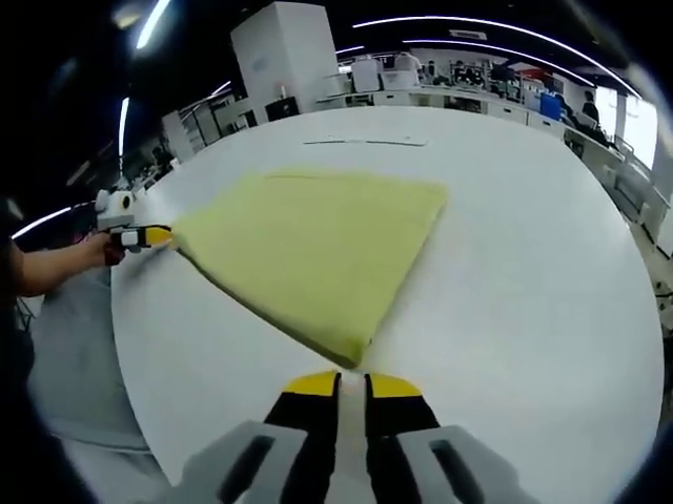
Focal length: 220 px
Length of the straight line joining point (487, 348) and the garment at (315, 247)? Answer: Looks like 15.7 cm.
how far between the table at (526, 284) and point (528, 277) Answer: That's roughly 0.8 cm.
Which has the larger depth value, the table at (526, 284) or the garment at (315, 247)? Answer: The garment is further.
